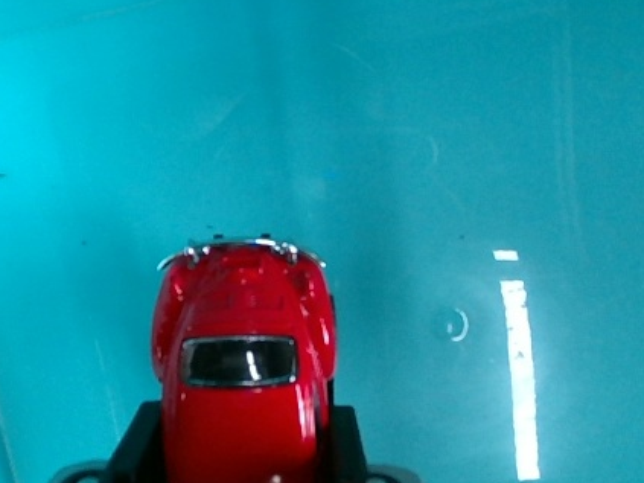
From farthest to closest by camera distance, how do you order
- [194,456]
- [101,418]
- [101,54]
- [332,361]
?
[101,418], [101,54], [332,361], [194,456]

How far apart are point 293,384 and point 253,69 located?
0.091 meters

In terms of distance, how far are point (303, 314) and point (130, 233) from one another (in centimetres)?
7.2

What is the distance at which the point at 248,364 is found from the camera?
0.414 ft

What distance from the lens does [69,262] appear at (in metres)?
0.182

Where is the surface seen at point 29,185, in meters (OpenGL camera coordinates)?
(-0.091, 0.018, -0.178)

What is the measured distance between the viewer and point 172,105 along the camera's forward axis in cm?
17.0

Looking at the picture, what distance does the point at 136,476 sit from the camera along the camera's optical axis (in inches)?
4.92

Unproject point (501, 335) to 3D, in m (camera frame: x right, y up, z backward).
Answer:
(0.054, -0.028, -0.181)

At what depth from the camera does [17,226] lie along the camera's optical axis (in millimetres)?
181

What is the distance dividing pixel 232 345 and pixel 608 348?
118 mm

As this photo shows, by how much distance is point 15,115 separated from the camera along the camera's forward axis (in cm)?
17.3

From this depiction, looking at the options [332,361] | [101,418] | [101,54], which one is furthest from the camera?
[101,418]

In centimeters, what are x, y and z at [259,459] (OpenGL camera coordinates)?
(-1.3, -4.7, -12.6)

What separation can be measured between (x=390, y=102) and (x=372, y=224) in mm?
36

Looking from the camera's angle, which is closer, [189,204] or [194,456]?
[194,456]

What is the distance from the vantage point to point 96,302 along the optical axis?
18.5 centimetres

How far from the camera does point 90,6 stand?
0.162m

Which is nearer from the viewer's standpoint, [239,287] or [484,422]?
[239,287]

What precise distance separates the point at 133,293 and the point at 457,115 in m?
0.112

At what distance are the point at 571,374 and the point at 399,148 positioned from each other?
0.086 metres

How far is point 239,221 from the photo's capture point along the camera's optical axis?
0.581ft
